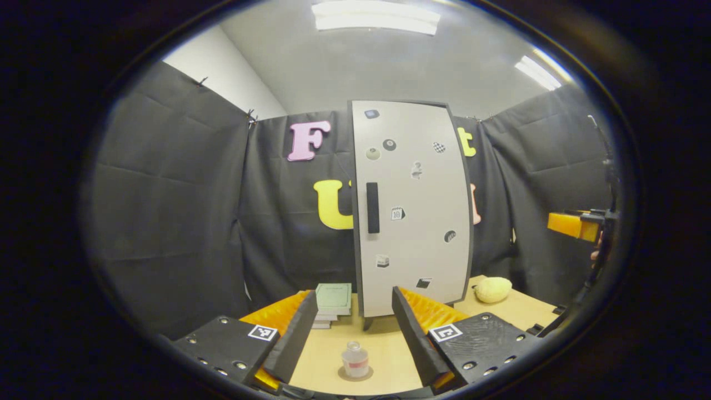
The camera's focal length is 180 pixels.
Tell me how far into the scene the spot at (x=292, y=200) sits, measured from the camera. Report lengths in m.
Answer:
The camera is 0.758 m from the spot at (x=292, y=200).
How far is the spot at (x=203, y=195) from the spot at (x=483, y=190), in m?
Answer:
My estimate is 1.189 m.
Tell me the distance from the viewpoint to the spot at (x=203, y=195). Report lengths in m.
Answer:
0.540 m.
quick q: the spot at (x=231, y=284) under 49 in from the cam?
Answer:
Yes
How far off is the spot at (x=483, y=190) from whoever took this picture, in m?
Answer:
Roughly 0.621 m from the viewpoint.
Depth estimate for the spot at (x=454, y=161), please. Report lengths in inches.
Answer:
That's 15.5 in.
